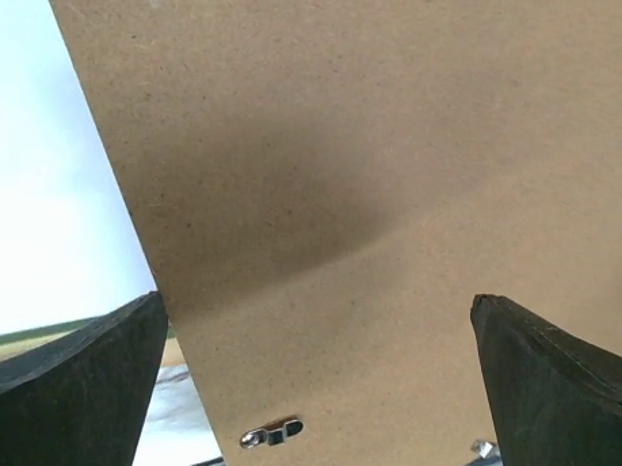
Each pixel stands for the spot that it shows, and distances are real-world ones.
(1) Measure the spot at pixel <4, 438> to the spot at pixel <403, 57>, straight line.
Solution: 13.4 centimetres
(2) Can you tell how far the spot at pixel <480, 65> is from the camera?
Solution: 17.1 centimetres
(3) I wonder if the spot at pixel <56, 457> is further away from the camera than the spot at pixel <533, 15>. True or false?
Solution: false
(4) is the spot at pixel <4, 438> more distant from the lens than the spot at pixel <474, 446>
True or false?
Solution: false
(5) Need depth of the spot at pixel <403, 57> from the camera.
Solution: 15.7 centimetres
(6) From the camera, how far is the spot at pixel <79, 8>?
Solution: 12.0 centimetres
